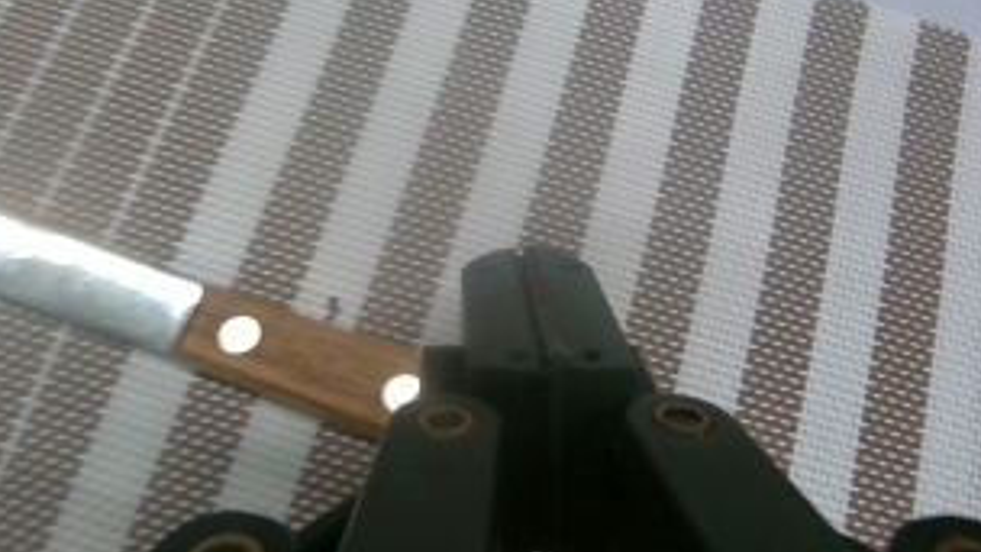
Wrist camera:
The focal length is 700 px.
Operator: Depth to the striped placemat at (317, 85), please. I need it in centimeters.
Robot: Maybe 13.3cm.
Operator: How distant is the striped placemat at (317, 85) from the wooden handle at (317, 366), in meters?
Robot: That's roughly 0.056m.
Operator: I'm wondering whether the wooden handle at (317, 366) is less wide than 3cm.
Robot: Yes.
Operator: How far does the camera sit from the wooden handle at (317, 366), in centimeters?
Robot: Close to 10.8cm.
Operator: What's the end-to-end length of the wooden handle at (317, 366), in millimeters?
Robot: Roughly 32mm at its longest.
